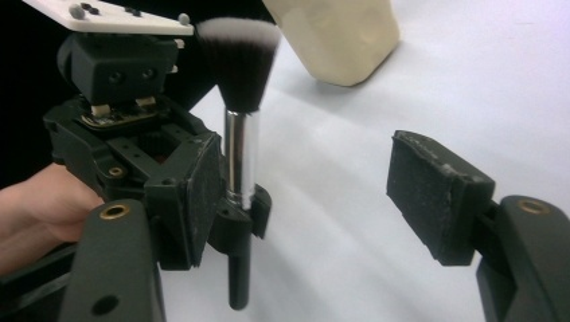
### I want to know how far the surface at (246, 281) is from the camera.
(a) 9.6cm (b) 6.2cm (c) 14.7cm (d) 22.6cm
c

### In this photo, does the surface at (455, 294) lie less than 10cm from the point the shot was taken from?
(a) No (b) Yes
a

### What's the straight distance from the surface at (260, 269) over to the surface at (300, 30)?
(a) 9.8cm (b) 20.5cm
b

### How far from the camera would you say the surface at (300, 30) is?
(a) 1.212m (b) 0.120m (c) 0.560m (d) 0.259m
d

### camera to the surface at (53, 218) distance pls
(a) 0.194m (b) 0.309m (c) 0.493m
a

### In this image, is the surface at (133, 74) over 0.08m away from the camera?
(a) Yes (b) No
a

